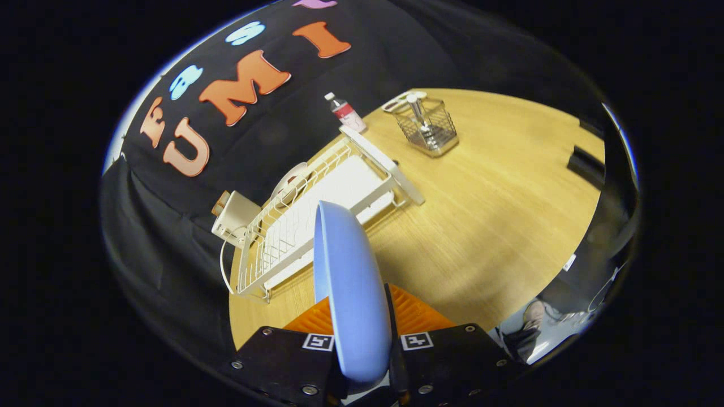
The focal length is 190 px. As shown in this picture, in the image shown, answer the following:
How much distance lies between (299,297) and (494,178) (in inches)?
16.79

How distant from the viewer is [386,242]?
11.35 inches

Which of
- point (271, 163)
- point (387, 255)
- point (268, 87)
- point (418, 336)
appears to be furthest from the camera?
point (271, 163)

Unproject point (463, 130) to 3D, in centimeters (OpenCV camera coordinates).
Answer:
(22.8, -21.7, 35.3)

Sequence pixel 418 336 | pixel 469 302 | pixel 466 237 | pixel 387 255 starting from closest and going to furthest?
1. pixel 418 336
2. pixel 469 302
3. pixel 466 237
4. pixel 387 255

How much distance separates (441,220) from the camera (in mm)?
261

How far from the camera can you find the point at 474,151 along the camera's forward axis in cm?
29.8

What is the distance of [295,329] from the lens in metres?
0.07

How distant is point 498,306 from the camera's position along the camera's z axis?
0.14m

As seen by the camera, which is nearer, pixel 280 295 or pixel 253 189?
pixel 280 295

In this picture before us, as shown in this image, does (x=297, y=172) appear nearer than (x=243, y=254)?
No

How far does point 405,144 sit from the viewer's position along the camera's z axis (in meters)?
0.43

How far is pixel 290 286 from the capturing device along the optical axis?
0.34 meters

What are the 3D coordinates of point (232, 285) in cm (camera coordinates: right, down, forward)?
(-49.4, 31.8, 49.7)

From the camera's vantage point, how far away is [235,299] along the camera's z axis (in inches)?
16.87

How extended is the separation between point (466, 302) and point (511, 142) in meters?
0.34

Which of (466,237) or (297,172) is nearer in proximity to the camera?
(466,237)

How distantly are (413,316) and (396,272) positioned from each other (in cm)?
16.1

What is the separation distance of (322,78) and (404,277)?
2.673 feet

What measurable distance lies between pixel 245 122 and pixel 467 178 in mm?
811

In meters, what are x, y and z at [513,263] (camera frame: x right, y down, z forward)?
(0.177, 0.072, 0.162)

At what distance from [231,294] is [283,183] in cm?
52.8

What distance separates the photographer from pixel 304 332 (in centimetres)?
7.3
